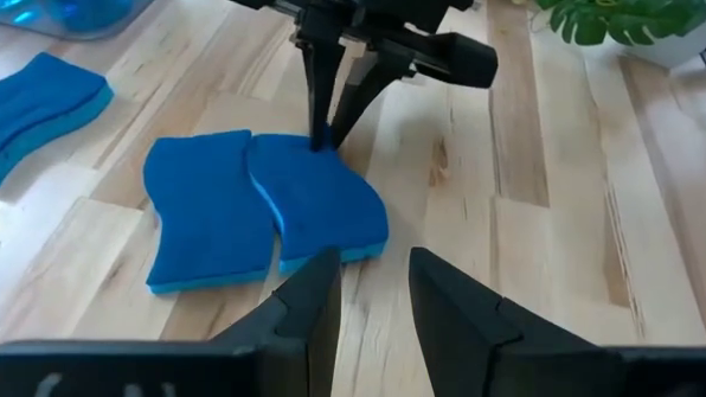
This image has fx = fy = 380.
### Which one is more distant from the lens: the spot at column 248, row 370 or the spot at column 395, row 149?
The spot at column 395, row 149.

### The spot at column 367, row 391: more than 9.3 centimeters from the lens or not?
Yes.

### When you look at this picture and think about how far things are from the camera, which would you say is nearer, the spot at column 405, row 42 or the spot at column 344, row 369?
The spot at column 344, row 369.

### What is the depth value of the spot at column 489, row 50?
26.6 centimeters.

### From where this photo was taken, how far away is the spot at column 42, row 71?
27.7 centimeters.

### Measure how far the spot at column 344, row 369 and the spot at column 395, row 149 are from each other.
15.9 centimeters.

